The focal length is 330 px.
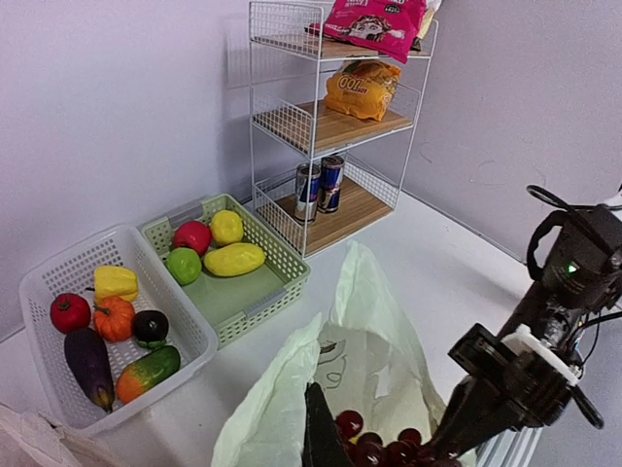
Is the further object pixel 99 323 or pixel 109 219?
pixel 109 219

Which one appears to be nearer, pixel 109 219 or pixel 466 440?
pixel 466 440

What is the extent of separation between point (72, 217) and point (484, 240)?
3.107ft

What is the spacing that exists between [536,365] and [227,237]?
1.947 feet

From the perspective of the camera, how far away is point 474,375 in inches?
7.32

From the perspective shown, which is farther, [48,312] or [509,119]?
[509,119]

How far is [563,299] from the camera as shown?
0.622ft

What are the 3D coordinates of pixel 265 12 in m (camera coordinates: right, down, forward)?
(-0.075, -0.449, 0.587)

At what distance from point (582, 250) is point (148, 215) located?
2.335ft

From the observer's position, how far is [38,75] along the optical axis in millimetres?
352

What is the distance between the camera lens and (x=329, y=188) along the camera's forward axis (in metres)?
0.746

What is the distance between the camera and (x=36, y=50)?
329 millimetres

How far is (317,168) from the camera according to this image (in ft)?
2.276

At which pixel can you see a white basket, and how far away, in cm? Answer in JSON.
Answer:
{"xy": [39, 292], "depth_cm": 47.4}

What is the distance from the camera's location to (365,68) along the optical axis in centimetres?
64.2

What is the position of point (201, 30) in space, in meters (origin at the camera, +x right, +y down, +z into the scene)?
(-0.187, -0.367, 0.522)

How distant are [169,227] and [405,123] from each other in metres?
0.543

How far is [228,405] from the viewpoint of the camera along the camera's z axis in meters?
0.450
